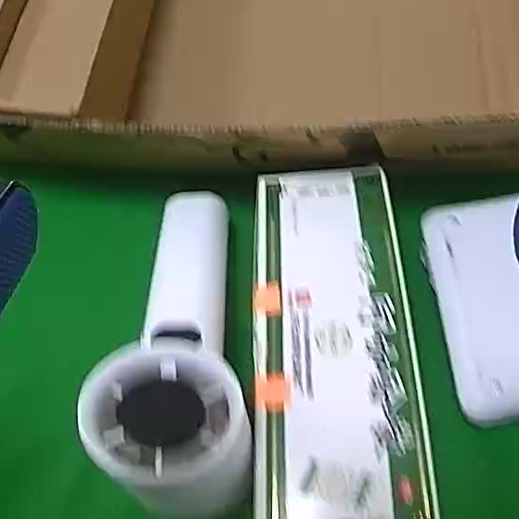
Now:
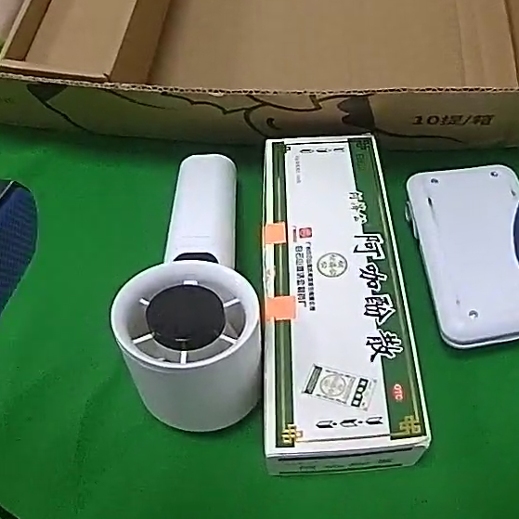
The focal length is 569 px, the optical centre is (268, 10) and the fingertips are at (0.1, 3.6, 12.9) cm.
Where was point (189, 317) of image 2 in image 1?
[163, 420]
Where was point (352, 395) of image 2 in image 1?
[352, 495]
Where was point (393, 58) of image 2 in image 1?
[405, 67]
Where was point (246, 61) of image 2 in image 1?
[239, 79]
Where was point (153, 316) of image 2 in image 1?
[125, 415]
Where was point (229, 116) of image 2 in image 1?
[215, 152]
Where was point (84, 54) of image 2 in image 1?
[53, 85]
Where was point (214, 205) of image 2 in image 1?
[201, 262]
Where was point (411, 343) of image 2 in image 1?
[423, 426]
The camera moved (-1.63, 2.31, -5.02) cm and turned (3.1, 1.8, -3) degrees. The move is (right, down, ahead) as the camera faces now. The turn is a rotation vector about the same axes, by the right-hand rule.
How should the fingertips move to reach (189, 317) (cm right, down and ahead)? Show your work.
In image 1: (163, 420)
Lens distortion: too large to triangulate
Estimated depth ≈ 18.7 cm
Right of the camera ≈ -2.9 cm
Down from the camera ≈ 11.3 cm
From the fingertips = (right, down, depth) - fingertips = (-2.9, 11.3, 18.7) - (0.1, 3.6, 12.9) = (-3.0, 7.7, 5.8) cm
Between the fingers? no
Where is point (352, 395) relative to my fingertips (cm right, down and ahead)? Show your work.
In image 1: (352, 495)
Lens distortion: too large to triangulate
Estimated depth ≈ 17.8 cm
Right of the camera ≈ 3.2 cm
Down from the camera ≈ 14.6 cm
From the fingertips = (right, down, depth) - fingertips = (3.2, 14.6, 17.8) - (0.1, 3.6, 12.9) = (3.1, 11.0, 4.9) cm
Between the fingers? no
